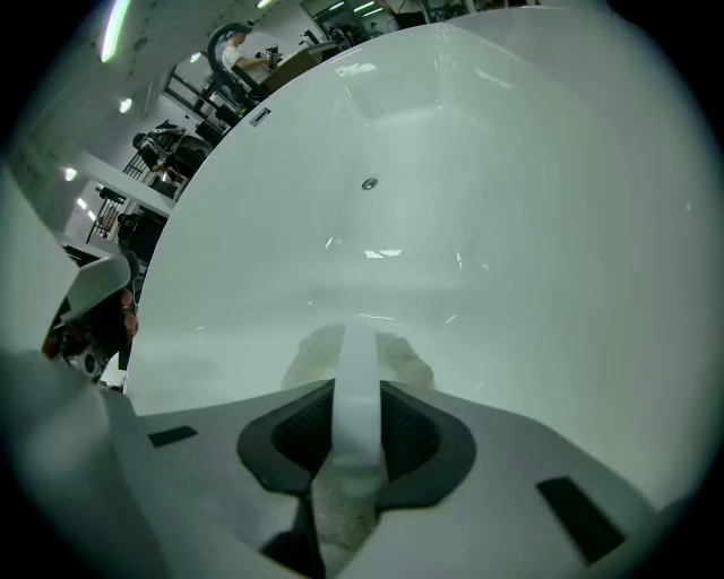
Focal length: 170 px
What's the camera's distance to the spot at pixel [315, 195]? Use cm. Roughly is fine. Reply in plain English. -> The depth is 55 cm.
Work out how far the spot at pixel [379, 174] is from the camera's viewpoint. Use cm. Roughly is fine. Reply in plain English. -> I'd say 59 cm.
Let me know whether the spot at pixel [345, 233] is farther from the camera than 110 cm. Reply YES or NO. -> NO
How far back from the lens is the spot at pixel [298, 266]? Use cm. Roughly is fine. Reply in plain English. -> Close to 52 cm.
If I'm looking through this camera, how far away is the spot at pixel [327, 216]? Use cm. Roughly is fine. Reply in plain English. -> The camera is 58 cm from the spot at pixel [327, 216].
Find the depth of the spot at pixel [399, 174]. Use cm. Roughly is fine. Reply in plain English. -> Roughly 54 cm.
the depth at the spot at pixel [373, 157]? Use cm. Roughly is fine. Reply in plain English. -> Roughly 63 cm from the viewpoint.
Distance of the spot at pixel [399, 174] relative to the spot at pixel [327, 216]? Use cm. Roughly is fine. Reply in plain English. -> About 31 cm, straight-line.
